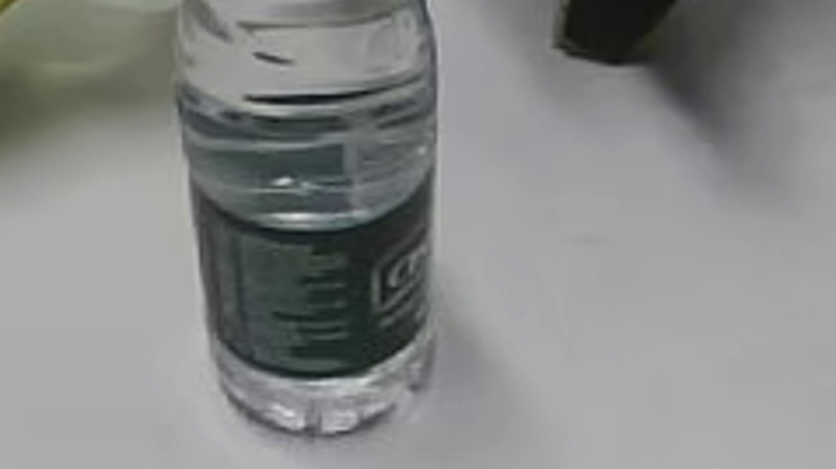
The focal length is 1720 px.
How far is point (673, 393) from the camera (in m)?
0.456
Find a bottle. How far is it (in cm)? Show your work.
Pixel: (309, 47)
Edges: (180, 89), (435, 89)
Apparent span = 435 - 180 = 255 px
Real span: about 5.5 cm
Distance = focal length * real span / apparent span = 1720 * 5.5 / 255 = 37.1 cm
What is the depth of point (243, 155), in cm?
37.1
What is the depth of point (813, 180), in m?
0.511
